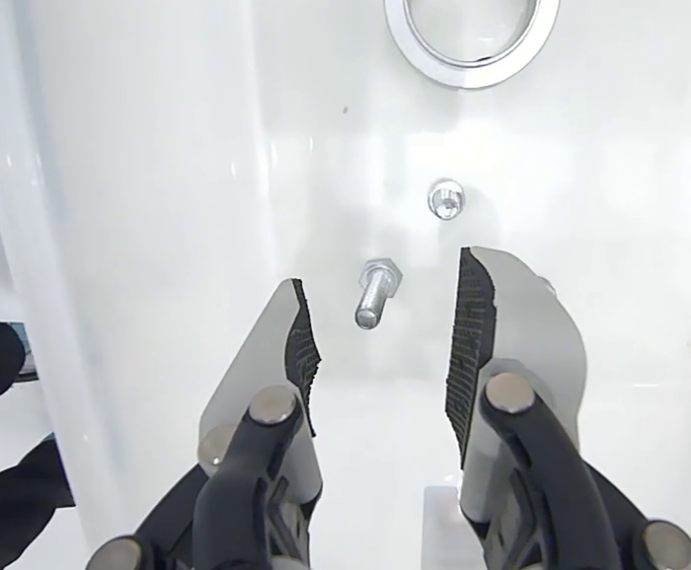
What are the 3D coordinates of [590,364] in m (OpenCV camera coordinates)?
(0.093, 0.031, 0.172)

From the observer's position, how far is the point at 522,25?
0.455 ft

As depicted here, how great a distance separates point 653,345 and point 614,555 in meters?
0.13

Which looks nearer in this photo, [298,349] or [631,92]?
[298,349]

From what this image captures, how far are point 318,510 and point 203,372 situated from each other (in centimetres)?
8.2

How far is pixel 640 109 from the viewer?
13.9cm

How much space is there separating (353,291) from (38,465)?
1023 millimetres

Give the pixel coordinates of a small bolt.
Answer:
(375, 292)

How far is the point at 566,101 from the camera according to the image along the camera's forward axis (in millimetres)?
143

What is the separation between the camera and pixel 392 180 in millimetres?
163

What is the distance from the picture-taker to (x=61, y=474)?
96.1 cm

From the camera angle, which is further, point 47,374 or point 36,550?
point 36,550

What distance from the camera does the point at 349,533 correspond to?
0.22 meters

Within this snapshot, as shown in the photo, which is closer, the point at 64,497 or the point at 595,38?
the point at 595,38

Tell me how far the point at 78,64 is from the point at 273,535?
167 millimetres

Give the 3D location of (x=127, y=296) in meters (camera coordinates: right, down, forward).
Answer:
(-0.084, 0.005, 0.197)

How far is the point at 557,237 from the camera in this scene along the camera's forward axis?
0.519 feet

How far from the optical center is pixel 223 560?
0.214 ft
